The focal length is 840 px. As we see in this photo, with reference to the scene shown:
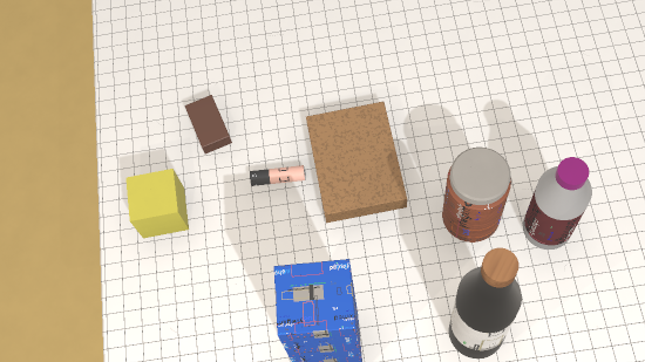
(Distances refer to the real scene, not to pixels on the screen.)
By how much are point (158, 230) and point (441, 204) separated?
332 millimetres

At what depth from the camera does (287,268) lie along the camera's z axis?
0.759 m

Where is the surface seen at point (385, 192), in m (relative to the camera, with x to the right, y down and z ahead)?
(0.072, 0.014, 0.960)

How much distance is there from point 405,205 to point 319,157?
115mm

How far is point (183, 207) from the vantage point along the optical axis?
98.1 centimetres

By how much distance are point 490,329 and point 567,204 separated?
0.508ft

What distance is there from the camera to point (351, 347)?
2.613 feet

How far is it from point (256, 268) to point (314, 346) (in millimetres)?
202

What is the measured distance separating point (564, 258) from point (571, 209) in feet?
0.375

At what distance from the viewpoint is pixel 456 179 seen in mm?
856

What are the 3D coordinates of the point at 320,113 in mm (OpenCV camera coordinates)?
(-2, -84, 1041)

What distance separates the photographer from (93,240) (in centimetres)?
183.7

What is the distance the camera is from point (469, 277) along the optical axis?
2.551 ft

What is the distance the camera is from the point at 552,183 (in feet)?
2.751

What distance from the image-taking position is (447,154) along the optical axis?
100.4 cm

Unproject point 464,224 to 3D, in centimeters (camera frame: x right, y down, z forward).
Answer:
(15.4, 4.7, 90.6)

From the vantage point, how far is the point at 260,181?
0.993 metres

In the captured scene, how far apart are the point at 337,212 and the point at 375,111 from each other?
0.137 meters
